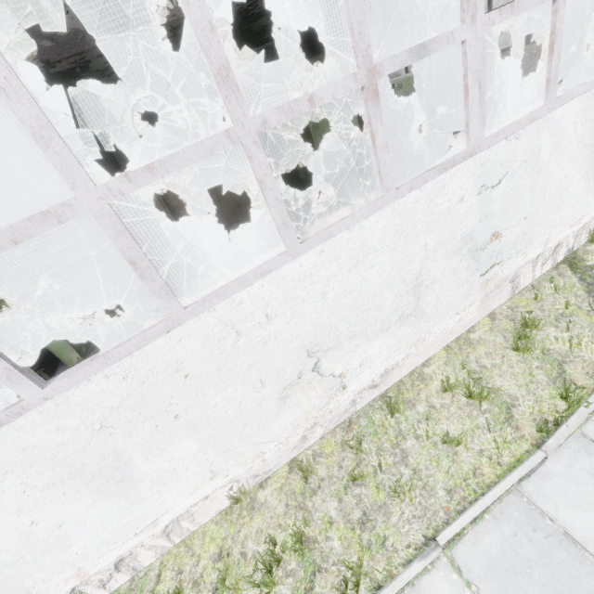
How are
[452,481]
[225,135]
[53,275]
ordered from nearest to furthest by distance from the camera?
[225,135], [452,481], [53,275]

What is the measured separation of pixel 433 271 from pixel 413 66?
1005 inches

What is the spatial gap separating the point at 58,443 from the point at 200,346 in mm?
1503

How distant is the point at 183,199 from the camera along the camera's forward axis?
8289 millimetres

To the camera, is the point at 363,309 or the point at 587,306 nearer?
the point at 363,309

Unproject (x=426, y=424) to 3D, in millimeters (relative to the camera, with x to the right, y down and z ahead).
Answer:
(1733, 1708, 3975)

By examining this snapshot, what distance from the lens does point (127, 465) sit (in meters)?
3.12

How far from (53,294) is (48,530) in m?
10.0

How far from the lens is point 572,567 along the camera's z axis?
2.59m

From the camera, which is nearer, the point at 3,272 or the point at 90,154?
the point at 90,154

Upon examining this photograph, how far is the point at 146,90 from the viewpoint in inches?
632

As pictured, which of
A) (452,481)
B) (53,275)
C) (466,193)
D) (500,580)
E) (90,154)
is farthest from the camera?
(53,275)

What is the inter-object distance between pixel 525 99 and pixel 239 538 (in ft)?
49.3

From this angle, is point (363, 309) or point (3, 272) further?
point (3, 272)

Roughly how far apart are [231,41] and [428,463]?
17869 millimetres

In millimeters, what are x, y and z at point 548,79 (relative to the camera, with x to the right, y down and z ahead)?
(3168, -2737, 3734)

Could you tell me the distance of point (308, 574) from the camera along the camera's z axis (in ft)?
10.4

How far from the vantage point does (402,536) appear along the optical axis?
10.3 feet

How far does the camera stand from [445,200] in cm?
366

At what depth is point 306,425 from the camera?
412 centimetres

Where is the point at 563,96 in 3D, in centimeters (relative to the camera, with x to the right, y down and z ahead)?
(353, -266, 393)

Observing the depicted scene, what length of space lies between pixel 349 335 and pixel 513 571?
2624 millimetres

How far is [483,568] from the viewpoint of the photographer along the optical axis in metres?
2.77
